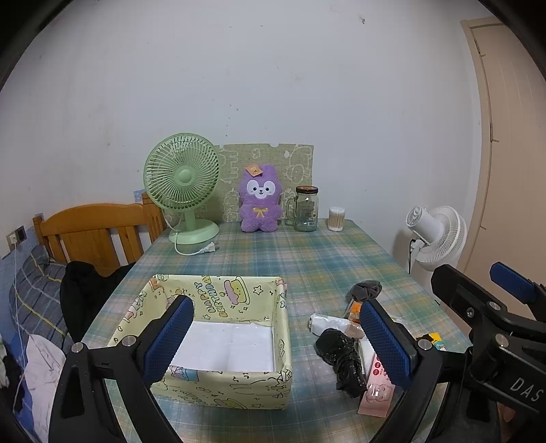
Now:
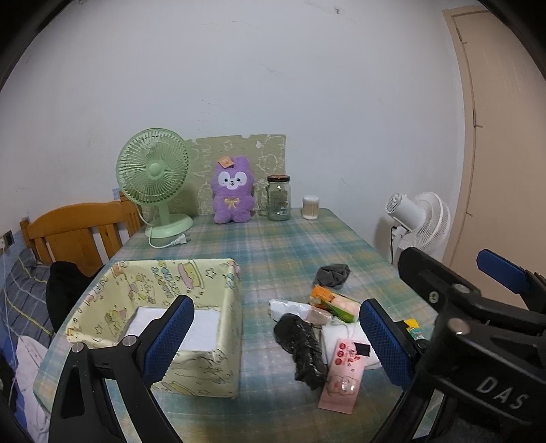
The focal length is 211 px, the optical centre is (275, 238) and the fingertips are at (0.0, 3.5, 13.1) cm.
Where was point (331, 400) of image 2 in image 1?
[369, 406]
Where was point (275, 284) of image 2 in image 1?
[311, 298]
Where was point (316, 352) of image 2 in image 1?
[358, 364]
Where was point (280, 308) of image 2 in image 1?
[321, 323]
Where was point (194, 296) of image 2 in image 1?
[237, 311]
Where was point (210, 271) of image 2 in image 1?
[258, 288]
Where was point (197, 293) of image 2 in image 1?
[241, 308]
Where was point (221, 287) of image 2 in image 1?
[267, 304]
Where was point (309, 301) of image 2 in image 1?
[347, 316]
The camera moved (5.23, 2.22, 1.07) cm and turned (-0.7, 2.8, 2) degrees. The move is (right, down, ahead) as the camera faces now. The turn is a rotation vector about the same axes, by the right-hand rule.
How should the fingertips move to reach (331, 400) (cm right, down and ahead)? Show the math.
Same point in image 1: (369, 406)
Lens distortion: too large to triangulate
Estimated depth ≈ 17.4 cm
Right of the camera ≈ 6.2 cm
Down from the camera ≈ 17.8 cm
Offset = (right, down, depth) - fingertips = (6.2, 17.8, 17.4) - (0.0, 3.5, 13.1) = (6.2, 14.3, 4.3) cm
Between the fingers? no
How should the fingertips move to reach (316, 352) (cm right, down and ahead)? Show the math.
Same point in image 1: (358, 364)
Lens distortion: too large to triangulate
Estimated depth ≈ 20.6 cm
Right of the camera ≈ 4.5 cm
Down from the camera ≈ 12.6 cm
Offset = (right, down, depth) - fingertips = (4.5, 12.6, 20.6) - (0.0, 3.5, 13.1) = (4.5, 9.1, 7.5) cm
Between the fingers? no
